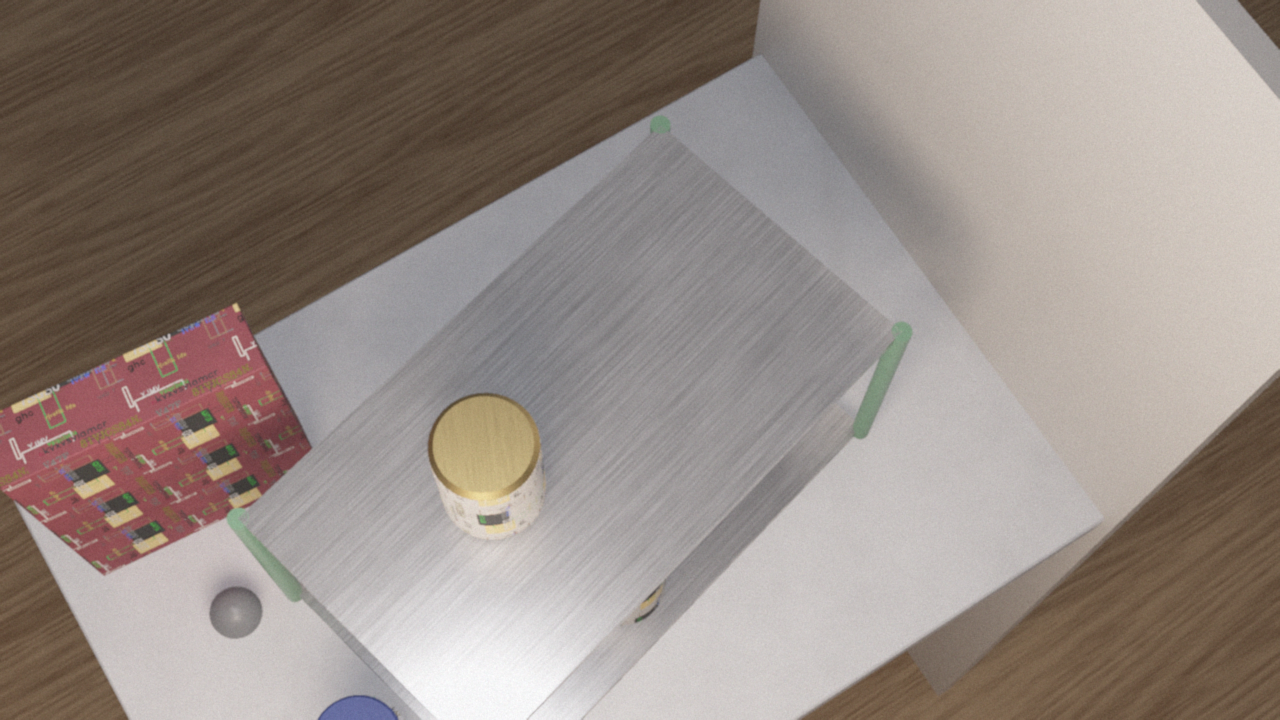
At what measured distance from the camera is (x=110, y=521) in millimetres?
1371

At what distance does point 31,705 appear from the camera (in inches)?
89.91

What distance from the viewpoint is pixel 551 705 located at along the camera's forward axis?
1427mm

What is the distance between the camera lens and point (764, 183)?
1.604 meters

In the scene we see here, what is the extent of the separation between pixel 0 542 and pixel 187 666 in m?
1.032

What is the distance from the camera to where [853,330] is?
1.300 m

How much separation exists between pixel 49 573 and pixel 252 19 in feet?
2.856

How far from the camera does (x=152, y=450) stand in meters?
1.290

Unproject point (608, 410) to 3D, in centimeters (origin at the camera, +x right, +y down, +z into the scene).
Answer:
(-2.3, 3.7, 127.6)

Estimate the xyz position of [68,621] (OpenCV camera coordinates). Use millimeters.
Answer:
(-753, 344, 2322)

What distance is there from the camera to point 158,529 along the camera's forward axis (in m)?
1.436

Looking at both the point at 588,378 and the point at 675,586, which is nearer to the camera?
the point at 588,378

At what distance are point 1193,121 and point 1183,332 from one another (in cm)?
19.7

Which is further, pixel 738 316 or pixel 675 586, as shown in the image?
pixel 675 586

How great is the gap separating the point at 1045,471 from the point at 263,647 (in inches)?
26.61

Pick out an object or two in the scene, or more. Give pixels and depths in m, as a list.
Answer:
- box (152, 442): 1.278 m
- ball (235, 612): 1.419 m

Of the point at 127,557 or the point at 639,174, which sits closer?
the point at 639,174

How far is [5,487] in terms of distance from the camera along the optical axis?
122.4 cm
